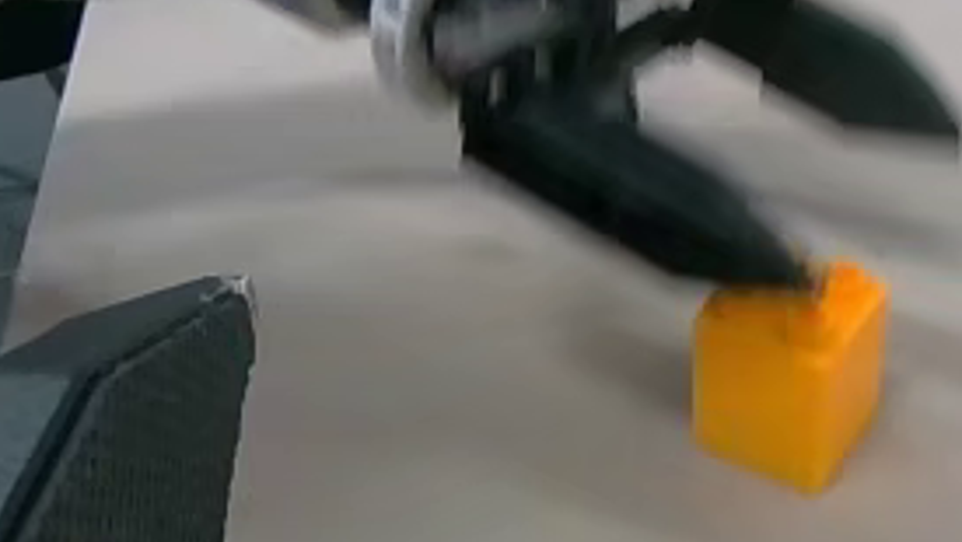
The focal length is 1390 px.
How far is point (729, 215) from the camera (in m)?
0.280
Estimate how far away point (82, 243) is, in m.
0.377
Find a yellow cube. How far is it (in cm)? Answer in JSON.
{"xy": [785, 396], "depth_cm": 28.0}
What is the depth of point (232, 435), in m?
0.094
